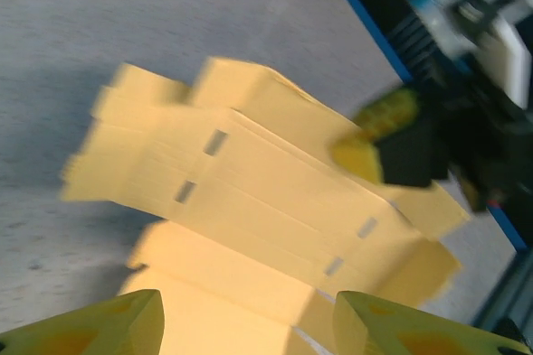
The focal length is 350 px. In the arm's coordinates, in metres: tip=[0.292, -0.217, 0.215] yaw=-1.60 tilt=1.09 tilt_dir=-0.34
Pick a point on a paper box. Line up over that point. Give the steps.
Paper box: at (252, 189)
Where the gripper would land: (107, 354)
Error right in the picture ≈ 0.071 m
Error up in the picture ≈ 0.113 m
Picture right, in the arm's axes = (cos(yaw), sin(yaw)) = (cos(-1.60), sin(-1.60)) = (-0.029, -1.000)
Picture up, in the arm's axes = (-sin(yaw), cos(yaw)) = (1.000, -0.029)
Move = error right × picture right + error up × picture up = 0.071 × (-0.029, -1.000) + 0.113 × (1.000, -0.029) = (0.111, -0.074) m
Goal = tip + move = (0.292, -0.217) + (0.111, -0.074) = (0.403, -0.291) m
Distance to move = √(0.111² + (-0.074)²) = 0.133 m
Lined up before moving (within 0.02 m)? 0.133 ≥ 0.02, so no
